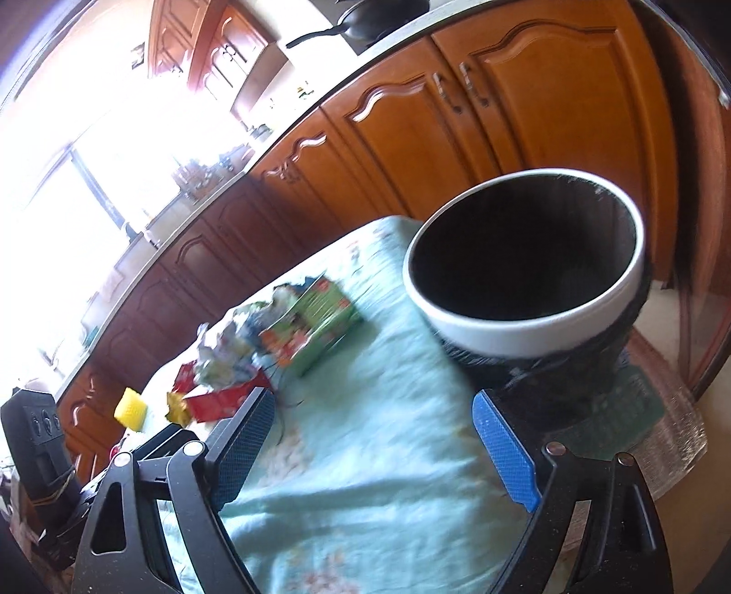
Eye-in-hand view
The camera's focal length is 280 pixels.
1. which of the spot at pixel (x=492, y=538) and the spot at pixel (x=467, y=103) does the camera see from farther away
the spot at pixel (x=467, y=103)
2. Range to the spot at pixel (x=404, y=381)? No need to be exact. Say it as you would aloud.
eighteen centimetres
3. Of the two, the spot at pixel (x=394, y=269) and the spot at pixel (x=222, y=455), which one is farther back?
the spot at pixel (x=394, y=269)
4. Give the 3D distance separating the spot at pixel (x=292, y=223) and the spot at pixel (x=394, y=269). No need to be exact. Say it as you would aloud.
one hundred thirty-eight centimetres
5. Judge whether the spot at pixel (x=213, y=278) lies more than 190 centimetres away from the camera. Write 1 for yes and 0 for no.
0
